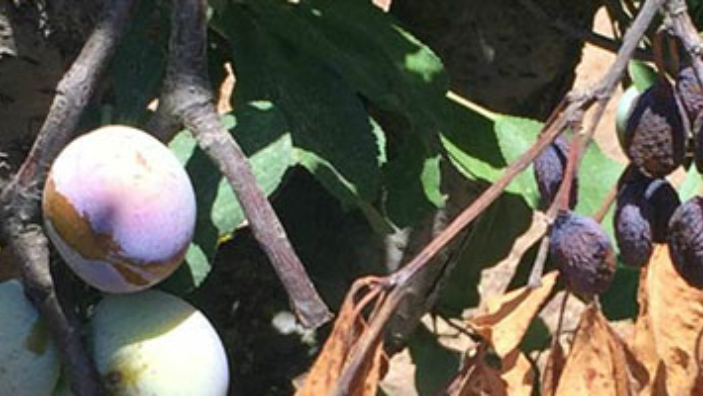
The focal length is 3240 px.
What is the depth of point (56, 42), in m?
1.037
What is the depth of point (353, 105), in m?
1.020
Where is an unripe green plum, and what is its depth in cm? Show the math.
Location: (119, 208)
Edge pixels: (98, 129), (143, 288)
Apparent span = √((143 − 98)² + (288 − 129)²) = 165 px
Actual span ≈ 4.0 cm
Distance = focal length × actual span / apparent span = 3240 × 4.0 / 165 = 78.5 cm
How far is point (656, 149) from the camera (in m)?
0.815
